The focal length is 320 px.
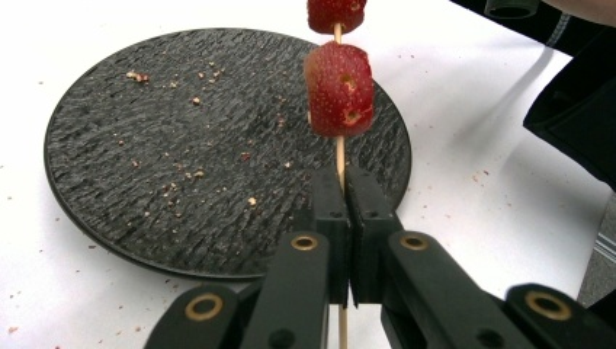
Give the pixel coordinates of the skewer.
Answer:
[337,154]

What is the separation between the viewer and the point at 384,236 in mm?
78

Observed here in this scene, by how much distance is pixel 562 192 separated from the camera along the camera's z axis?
0.231 metres

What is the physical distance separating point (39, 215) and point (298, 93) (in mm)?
171

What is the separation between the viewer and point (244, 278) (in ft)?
0.432

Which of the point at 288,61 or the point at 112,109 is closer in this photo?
the point at 112,109

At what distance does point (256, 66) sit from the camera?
245 mm

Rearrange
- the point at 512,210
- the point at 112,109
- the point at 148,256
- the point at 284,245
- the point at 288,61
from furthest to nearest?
the point at 288,61
the point at 512,210
the point at 112,109
the point at 148,256
the point at 284,245

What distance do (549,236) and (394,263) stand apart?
0.194 meters

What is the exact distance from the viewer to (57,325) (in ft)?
0.427

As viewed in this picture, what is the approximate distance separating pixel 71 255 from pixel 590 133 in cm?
27.8

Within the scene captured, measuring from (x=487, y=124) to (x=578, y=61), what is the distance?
0.084m

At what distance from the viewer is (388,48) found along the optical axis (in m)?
0.326

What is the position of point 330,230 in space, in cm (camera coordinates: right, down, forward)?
(0.6, 1.4, 7.9)

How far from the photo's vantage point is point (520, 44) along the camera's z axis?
388 mm

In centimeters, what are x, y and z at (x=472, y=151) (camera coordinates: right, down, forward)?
(12.8, -1.8, 24.4)

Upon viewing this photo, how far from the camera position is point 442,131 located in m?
0.254

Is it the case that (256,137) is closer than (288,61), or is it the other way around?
(256,137)
